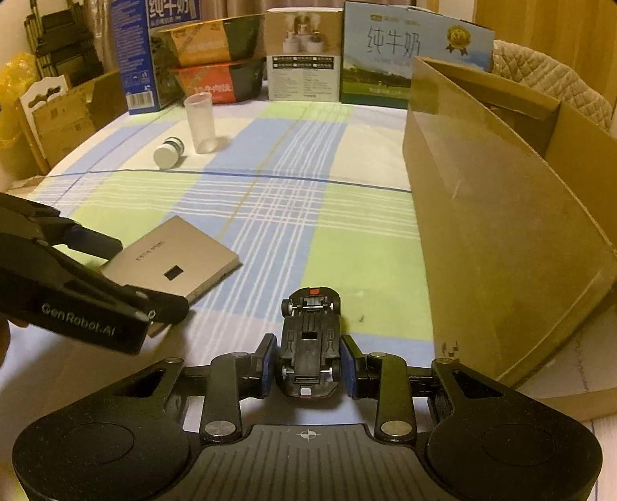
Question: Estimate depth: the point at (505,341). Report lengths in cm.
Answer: Estimated at 8.5 cm.

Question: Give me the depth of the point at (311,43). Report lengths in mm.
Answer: That's 435 mm.

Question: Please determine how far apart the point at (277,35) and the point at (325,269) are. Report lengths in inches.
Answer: About 17.8 in apart.

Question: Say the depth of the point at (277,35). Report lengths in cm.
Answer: I'd say 42.8 cm.

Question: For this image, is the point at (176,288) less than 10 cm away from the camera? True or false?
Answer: false

